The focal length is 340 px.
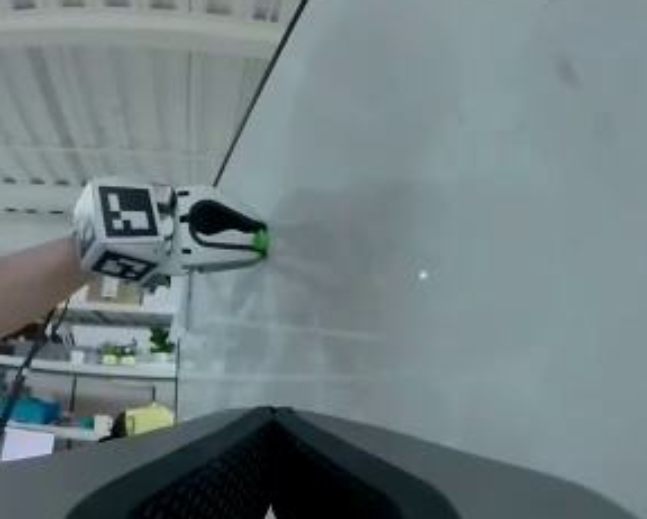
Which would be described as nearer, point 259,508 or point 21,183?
point 259,508

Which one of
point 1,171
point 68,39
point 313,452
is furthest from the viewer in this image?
point 1,171

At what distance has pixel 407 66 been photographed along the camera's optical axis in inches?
8.19

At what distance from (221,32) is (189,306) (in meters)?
1.322

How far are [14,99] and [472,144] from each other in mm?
2576

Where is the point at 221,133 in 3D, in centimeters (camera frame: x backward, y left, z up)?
(-213.9, 68.5, 85.8)

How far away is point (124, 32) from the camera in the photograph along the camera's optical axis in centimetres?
122.6

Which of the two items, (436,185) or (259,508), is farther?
(436,185)

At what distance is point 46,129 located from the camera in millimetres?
1759

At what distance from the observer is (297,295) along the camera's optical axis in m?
0.310

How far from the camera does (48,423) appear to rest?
1.754 metres

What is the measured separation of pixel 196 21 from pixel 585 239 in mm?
1801

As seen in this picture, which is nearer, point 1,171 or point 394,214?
point 394,214

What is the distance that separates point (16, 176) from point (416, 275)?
327.2 cm

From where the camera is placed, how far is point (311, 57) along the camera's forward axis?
35.4cm

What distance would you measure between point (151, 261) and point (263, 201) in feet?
0.603

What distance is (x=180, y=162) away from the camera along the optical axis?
7.666ft

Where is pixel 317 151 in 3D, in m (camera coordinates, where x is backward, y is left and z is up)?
(-0.310, 0.004, 0.101)

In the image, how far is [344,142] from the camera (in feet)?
0.887

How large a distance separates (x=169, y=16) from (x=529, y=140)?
1.794 m

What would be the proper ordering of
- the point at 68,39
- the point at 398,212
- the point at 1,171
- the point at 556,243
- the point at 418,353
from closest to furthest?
1. the point at 556,243
2. the point at 418,353
3. the point at 398,212
4. the point at 68,39
5. the point at 1,171

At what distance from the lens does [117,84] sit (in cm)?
160.6

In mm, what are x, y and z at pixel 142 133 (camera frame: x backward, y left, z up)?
(-2000, 1214, 851)
